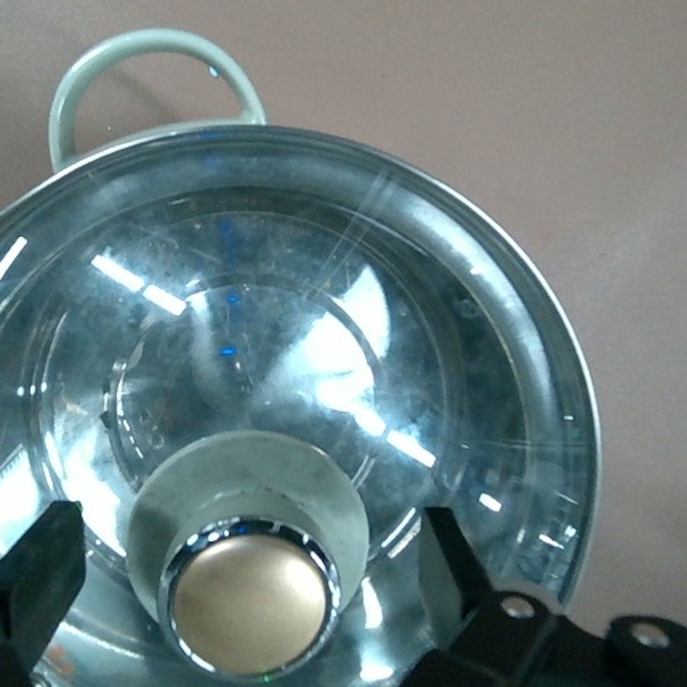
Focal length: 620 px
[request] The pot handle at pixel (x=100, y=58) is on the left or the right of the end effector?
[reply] left
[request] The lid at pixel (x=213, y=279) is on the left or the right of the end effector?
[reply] left
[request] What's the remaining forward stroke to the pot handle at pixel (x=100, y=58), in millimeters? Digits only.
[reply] 39
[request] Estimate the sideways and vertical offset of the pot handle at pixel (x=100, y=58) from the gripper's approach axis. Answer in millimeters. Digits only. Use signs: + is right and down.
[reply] (-49, -137)
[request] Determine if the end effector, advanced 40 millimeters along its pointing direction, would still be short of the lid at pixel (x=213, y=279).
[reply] Yes.
